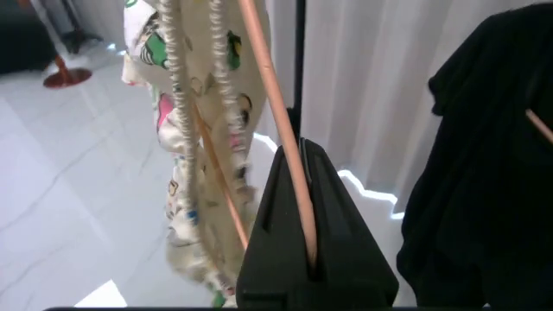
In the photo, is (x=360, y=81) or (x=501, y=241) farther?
(x=360, y=81)

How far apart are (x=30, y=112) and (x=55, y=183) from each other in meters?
0.884

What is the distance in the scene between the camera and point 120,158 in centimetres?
160.4

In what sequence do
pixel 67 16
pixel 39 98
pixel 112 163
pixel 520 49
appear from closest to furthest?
pixel 520 49
pixel 112 163
pixel 39 98
pixel 67 16

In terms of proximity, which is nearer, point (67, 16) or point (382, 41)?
point (382, 41)

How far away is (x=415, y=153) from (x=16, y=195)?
1925 millimetres

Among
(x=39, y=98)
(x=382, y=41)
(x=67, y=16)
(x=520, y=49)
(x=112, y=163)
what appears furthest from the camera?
(x=67, y=16)

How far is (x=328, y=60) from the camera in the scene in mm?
1221

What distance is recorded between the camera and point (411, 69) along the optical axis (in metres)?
1.015

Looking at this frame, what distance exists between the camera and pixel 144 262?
115.4cm

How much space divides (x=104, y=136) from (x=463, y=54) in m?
1.887

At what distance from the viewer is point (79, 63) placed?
8.265 ft

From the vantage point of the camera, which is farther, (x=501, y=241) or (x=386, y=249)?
(x=386, y=249)

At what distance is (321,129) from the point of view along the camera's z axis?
4.834 feet

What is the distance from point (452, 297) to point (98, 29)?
11.023 ft

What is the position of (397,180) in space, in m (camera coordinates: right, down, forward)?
(0.578, 0.125, 1.323)

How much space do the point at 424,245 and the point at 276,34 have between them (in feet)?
3.477

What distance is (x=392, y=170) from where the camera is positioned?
1315mm

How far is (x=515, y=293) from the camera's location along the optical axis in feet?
1.287

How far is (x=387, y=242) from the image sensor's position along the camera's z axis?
1.207 metres

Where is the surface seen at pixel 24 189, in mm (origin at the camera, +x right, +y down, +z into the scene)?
(-1298, 189, 1447)

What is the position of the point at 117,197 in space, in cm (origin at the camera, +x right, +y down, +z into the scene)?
(-78.4, 22.0, 140.2)

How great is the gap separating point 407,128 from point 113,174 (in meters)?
1.476
